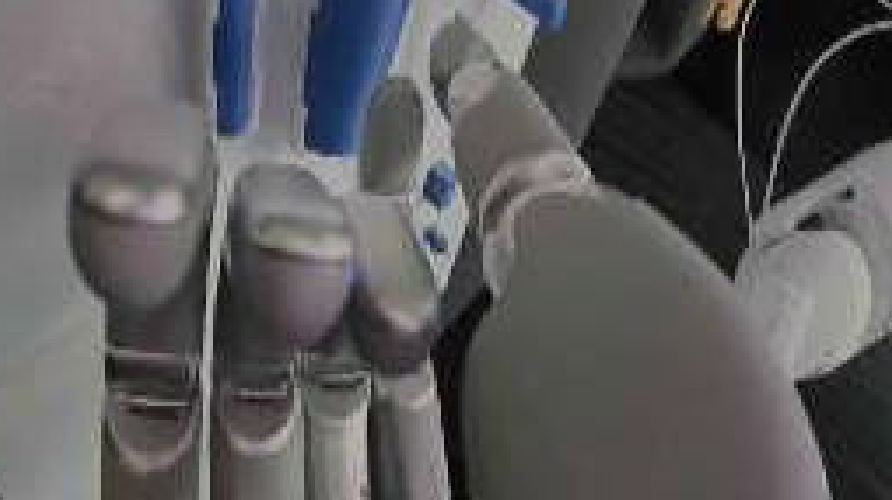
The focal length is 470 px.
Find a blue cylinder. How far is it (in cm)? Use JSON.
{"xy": [365, 1], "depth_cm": 13.7}
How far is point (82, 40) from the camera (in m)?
0.100
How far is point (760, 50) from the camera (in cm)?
227.5
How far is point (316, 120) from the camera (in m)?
0.165
